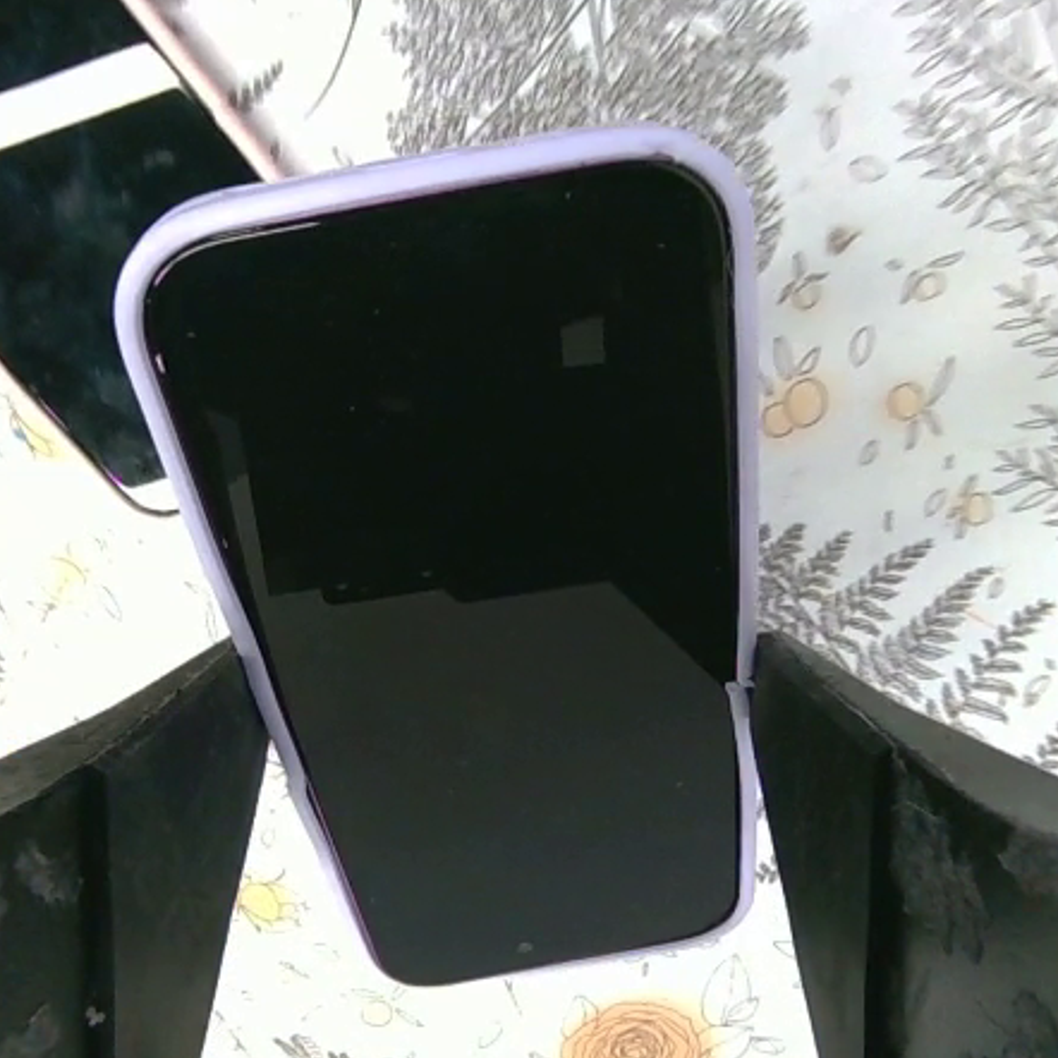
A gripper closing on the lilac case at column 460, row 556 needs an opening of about 3 inches.
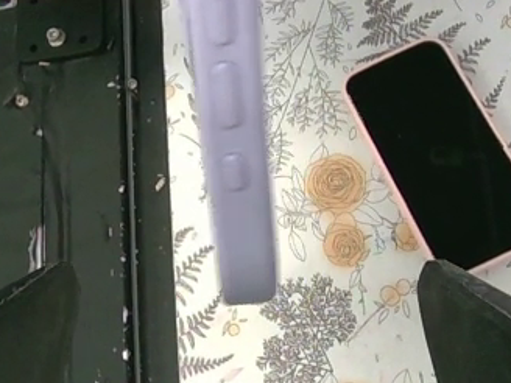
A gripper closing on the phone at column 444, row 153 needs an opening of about 3 inches.
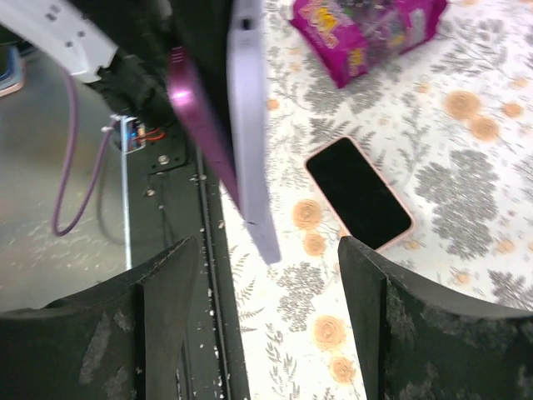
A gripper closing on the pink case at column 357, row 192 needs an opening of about 3 inches.
